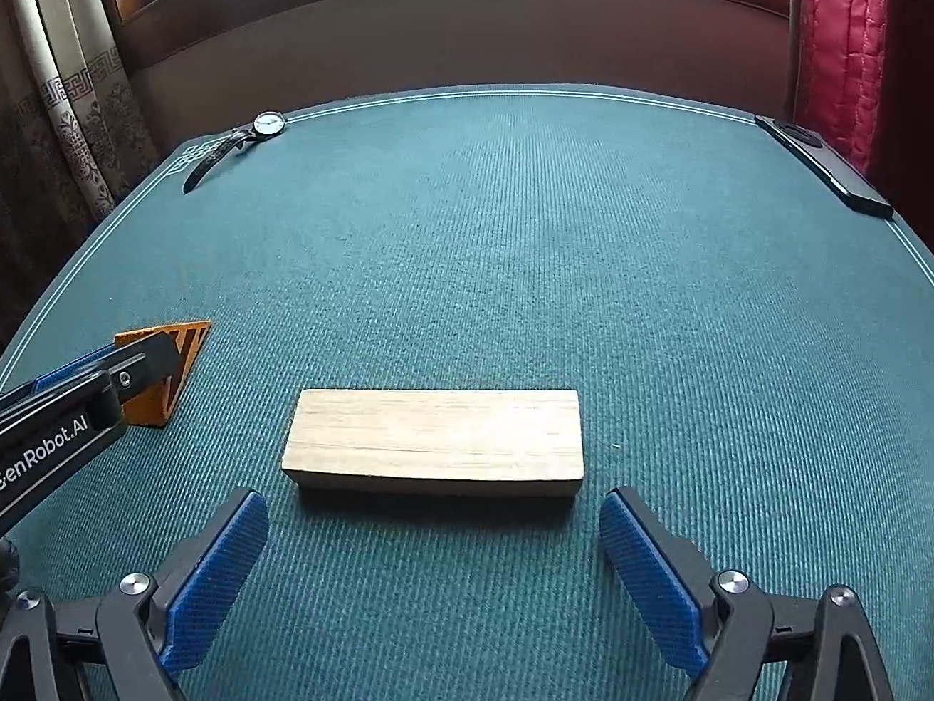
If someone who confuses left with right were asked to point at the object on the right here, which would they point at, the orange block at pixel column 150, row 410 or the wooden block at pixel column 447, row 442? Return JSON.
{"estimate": "the orange block"}

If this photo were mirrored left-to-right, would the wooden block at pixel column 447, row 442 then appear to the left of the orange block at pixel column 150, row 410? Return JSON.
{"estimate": "yes"}

